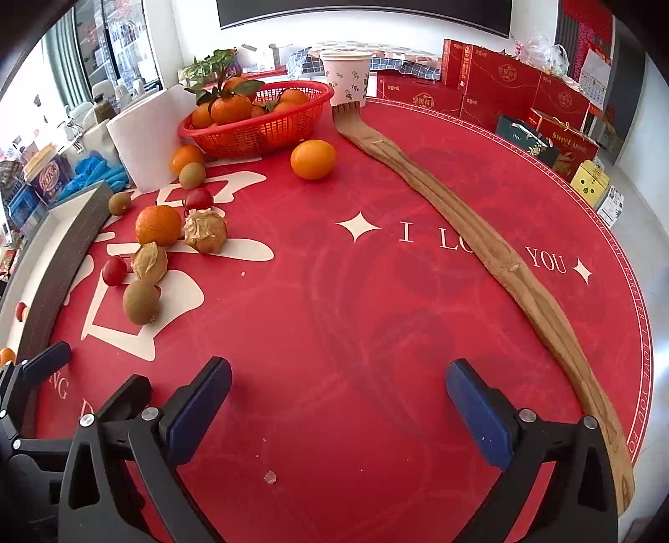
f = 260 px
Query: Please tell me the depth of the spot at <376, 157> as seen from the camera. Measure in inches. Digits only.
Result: 8.2
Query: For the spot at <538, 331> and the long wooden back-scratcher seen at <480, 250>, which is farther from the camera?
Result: long wooden back-scratcher seen at <480, 250>
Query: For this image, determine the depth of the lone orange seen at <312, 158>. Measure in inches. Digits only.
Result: 6.8
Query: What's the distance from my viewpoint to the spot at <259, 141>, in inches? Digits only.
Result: 7.9
